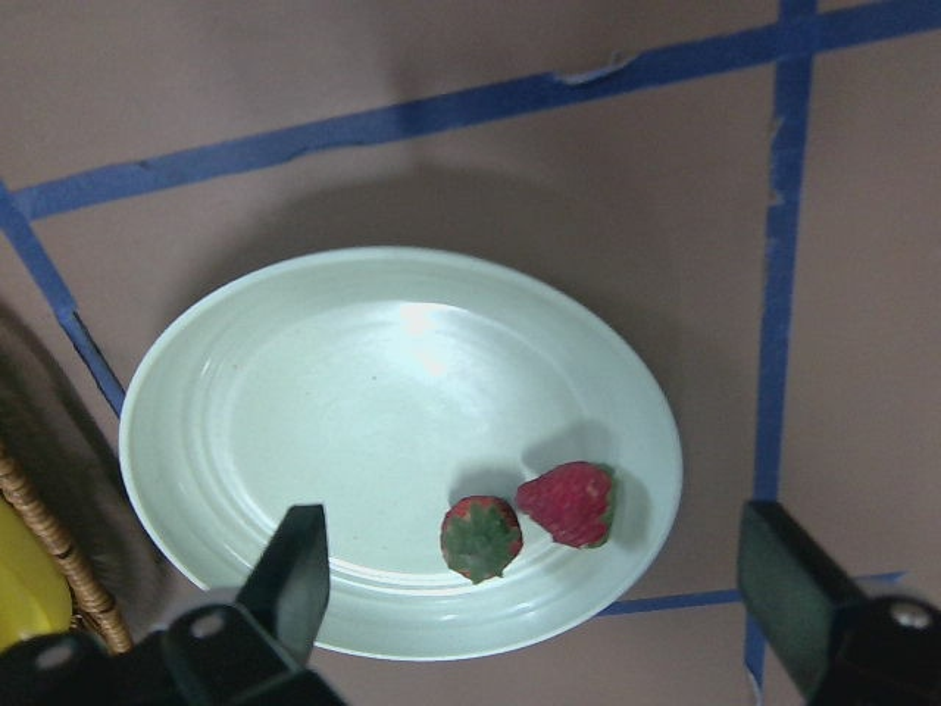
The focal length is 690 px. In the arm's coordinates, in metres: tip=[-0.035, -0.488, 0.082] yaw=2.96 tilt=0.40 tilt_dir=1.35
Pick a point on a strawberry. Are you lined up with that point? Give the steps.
Strawberry: at (569, 500)
Going straight down, the gripper lands at: (524, 337)
Offset right in the image ≈ 0.016 m
Offset up in the image ≈ -0.067 m
Image right, in the arm's axes = (cos(yaw), sin(yaw)) = (cos(2.96), sin(2.96)) = (-0.984, 0.181)
Image up, in the arm's axes = (-sin(yaw), cos(yaw)) = (-0.181, -0.984)
Move = offset right × image right + offset up × image up = 0.016 × (-0.984, 0.181) + (-0.067) × (-0.181, -0.984) = (-0.004, 0.069) m
Goal = tip + move = (-0.035, -0.488) + (-0.004, 0.069) = (-0.039, -0.419) m
Length of the move = √((-0.004)² + 0.069²) = 0.069 m
Lined up (within 0.02 m)? 0.069 ≥ 0.02, so no
